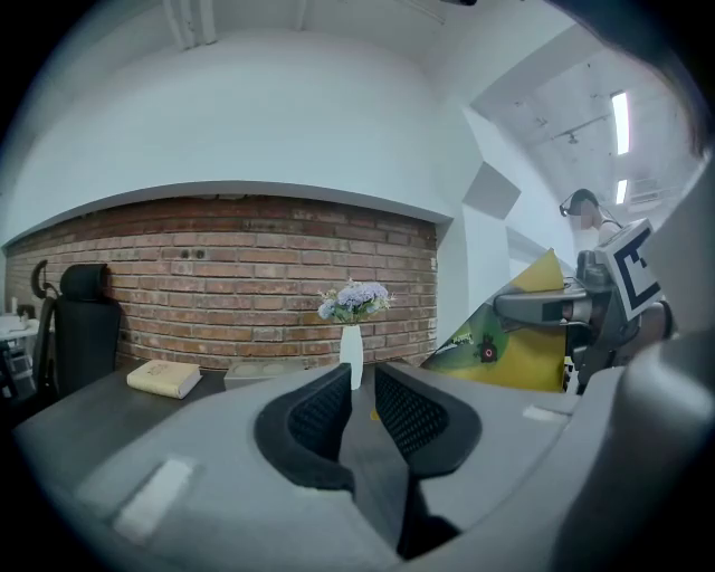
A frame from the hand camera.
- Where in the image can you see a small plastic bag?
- I don't see the small plastic bag anywhere in the frame.
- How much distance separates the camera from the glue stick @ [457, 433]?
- This image doesn't seem to have a glue stick in it.
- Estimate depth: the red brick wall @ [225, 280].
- 52.7 cm.
